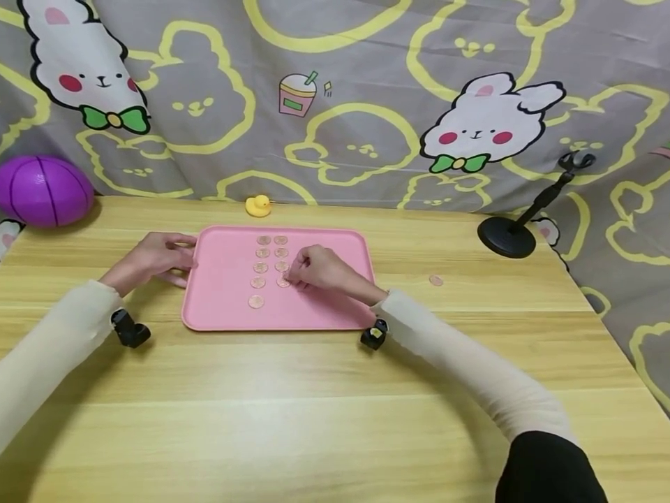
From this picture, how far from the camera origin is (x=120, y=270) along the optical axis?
38.2 centimetres

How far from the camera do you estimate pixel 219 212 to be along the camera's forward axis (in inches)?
24.17

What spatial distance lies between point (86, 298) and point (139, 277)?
73 mm

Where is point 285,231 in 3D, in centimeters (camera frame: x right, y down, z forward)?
(-9.5, -4.3, 61.6)

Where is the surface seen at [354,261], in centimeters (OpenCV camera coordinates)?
(3.5, 2.0, 58.1)

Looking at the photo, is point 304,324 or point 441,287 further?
point 441,287

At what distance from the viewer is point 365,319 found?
0.518 meters

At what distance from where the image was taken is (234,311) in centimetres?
48.5

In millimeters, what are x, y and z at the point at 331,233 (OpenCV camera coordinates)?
(-8, -39, 630)

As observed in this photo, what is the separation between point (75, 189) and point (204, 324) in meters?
0.317

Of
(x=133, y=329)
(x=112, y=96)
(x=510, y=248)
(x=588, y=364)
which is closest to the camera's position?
(x=133, y=329)

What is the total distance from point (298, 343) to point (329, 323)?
5.9 centimetres

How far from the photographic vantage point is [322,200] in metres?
0.673

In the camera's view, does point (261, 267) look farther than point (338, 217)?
No

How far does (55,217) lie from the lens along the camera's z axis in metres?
0.477

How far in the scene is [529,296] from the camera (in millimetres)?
616

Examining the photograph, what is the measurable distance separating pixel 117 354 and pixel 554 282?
0.753 metres

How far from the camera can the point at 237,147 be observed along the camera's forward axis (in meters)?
0.545

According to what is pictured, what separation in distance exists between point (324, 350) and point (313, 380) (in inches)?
1.99

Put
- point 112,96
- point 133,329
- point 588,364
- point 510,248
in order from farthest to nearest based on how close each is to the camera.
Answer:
point 510,248
point 588,364
point 112,96
point 133,329

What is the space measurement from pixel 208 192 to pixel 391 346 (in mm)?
452

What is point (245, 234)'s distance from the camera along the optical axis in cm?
59.0

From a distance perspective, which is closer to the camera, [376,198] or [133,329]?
[133,329]
